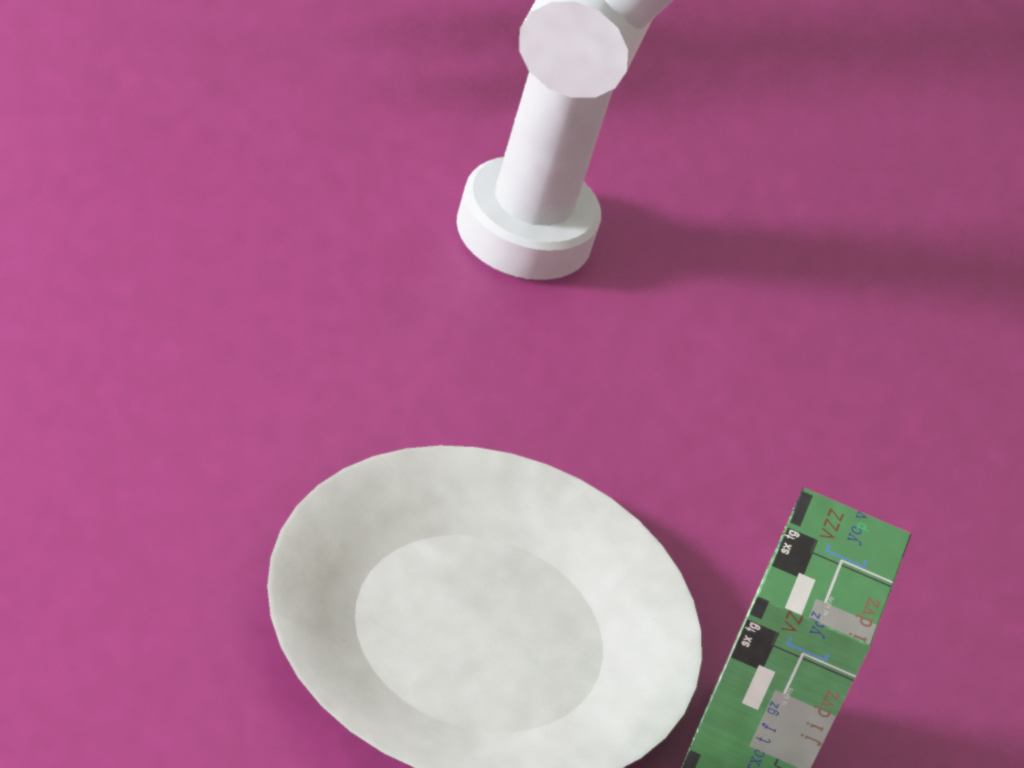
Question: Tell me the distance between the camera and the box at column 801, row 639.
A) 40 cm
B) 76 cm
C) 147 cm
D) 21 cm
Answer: C) 147 cm

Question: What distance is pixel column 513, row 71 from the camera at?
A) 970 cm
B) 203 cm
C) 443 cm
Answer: B) 203 cm

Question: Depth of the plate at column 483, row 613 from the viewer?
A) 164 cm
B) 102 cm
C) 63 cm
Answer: A) 164 cm

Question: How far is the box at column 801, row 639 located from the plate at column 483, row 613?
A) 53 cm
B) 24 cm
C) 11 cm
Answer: B) 24 cm

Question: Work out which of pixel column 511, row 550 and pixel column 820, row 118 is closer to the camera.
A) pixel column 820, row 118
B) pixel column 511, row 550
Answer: B) pixel column 511, row 550

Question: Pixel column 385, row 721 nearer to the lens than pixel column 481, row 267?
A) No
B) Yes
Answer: B) Yes

